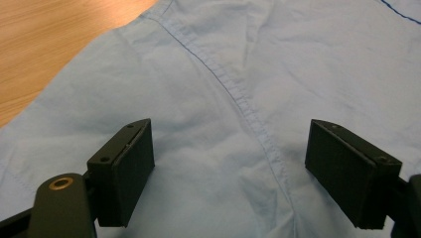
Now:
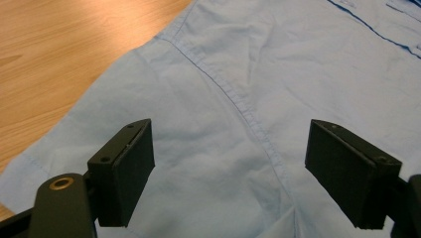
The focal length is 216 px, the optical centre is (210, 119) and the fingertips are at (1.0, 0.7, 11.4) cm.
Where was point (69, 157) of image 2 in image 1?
[33, 149]
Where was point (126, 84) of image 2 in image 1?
[103, 67]
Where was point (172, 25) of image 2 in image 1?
[160, 3]
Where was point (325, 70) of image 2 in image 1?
[334, 53]
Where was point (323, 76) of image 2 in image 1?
[331, 59]
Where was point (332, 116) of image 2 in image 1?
[341, 104]
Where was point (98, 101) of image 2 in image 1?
[70, 86]
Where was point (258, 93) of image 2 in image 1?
[255, 78]
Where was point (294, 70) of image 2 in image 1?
[298, 53]
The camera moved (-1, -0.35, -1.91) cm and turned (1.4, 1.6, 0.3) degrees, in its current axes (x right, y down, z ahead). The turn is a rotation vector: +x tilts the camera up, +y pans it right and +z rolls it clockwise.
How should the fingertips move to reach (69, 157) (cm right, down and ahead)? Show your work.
In image 1: (33, 149)
Lens distortion: small
Corrected for the turn = (33, 149) rotated by (-1.4, -1.6, -0.3) degrees = (22, 156)
Disparity in x = 22 - 69 = -47 px
Pixels from centre = 22 - 210 = -188 px
Depth = (focal length × move right - pixels from centre × move ahead) / disparity = (216 × (-1) - (-188) × (-1.91)) / (-47) = (-216 - 359.08) / (-47) = -575.08 / (-47) = 12.2 cm
Right of the camera = (x - centre x) × depth / focal length = (69 - 210) × 12.2 / 216 = -8.0 cm
Down from the camera = (y - centre y) × depth / focal length = (157 - 119) × 12.2 / 216 = 2.1 cm
From the fingertips = (right, down, depth) - fingertips = (-8.0, 2.1, 12.2) - (1.0, 0.7, 11.4) = (-9.0, 1.4, 0.8) cm
Between the fingers? no
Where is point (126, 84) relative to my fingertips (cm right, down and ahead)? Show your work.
In image 1: (103, 67)
Lens distortion: small
Corrected for the turn = (103, 67) rotated by (-1.4, -1.6, -0.3) degrees = (96, 72)
Disparity in x = 96 - 126 = -30 px
Pixels from centre = 96 - 210 = -114 px
Depth = (focal length × move right - pixels from centre × move ahead) / disparity = (216 × (-1) - (-114) × (-1.91)) / (-30) = (-216 - 217.74) / (-30) = -433.74 / (-30) = 14.5 cm
Right of the camera = (x - centre x) × depth / focal length = (126 - 210) × 14.5 / 216 = -5.6 cm
Down from the camera = (y - centre y) × depth / focal length = (84 - 119) × 14.5 / 216 = -2.3 cm
From the fingertips = (right, down, depth) - fingertips = (-5.6, -2.3, 14.5) - (1.0, 0.7, 11.4) = (-6.6, -3.0, 3.1) cm
Between the fingers? no
